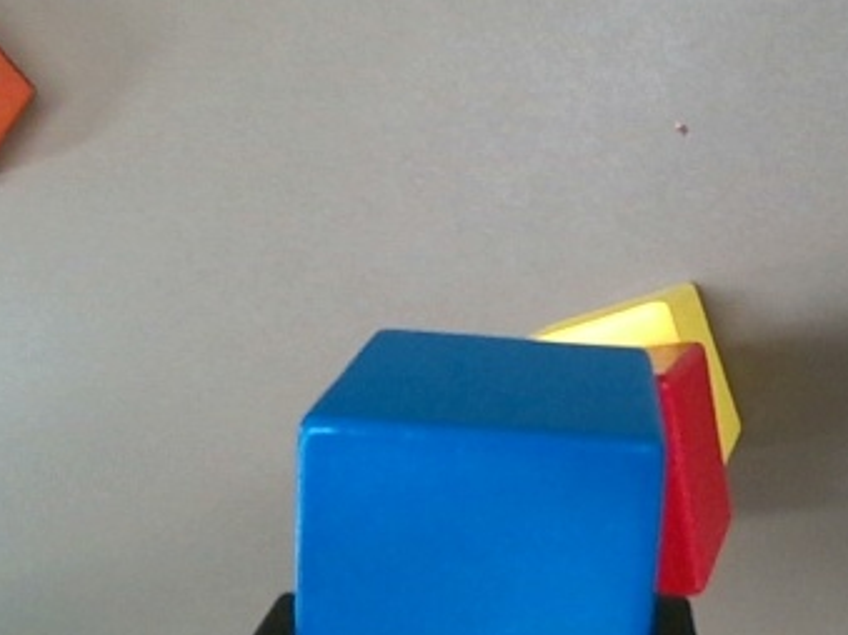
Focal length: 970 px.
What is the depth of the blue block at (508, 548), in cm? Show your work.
True size ≈ 5.1 cm
Opposite edges: (297, 532), (657, 560)
Size in pixels = √((657 − 297)² + (560 − 532)²) = 361 px
Distance = focal length × true size ÷ size in pixels = 970 × 5.1 ÷ 361 = 13.7 cm
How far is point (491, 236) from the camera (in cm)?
31.9
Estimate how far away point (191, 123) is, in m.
0.347
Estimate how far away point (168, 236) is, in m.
0.356
